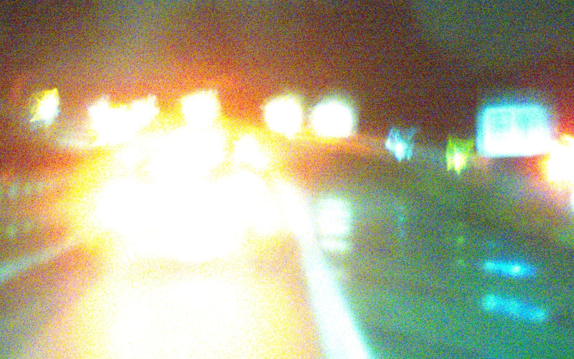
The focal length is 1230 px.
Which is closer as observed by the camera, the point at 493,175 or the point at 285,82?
the point at 493,175

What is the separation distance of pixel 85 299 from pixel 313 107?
59.8 metres

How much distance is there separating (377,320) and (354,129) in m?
52.1

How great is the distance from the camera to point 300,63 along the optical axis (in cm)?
7175

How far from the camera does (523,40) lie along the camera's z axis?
32480mm

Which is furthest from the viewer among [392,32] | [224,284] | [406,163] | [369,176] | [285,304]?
[392,32]

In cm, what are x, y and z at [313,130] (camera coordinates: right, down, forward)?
(156, -284, 7205)

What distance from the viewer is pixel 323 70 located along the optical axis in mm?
62665

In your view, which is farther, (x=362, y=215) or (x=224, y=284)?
(x=362, y=215)

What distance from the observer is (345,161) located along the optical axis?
62.7 metres

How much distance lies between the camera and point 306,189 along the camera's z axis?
237ft

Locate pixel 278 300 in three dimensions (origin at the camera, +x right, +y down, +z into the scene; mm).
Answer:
(-87, 1251, 12877)

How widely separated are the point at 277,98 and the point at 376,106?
418 inches

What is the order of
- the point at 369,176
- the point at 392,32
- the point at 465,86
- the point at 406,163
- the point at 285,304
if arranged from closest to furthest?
1. the point at 285,304
2. the point at 465,86
3. the point at 406,163
4. the point at 369,176
5. the point at 392,32

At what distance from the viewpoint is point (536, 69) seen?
3249 centimetres

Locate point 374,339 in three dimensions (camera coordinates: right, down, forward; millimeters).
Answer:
(709, 1283, 9958)

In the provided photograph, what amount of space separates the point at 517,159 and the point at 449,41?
3.58m

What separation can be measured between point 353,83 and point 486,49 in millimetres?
30012

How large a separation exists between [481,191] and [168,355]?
24392mm

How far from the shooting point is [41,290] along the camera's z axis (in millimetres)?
13847

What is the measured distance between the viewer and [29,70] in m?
38.3

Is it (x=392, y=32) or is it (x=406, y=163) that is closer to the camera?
(x=406, y=163)

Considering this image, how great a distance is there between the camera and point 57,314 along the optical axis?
11.6 m
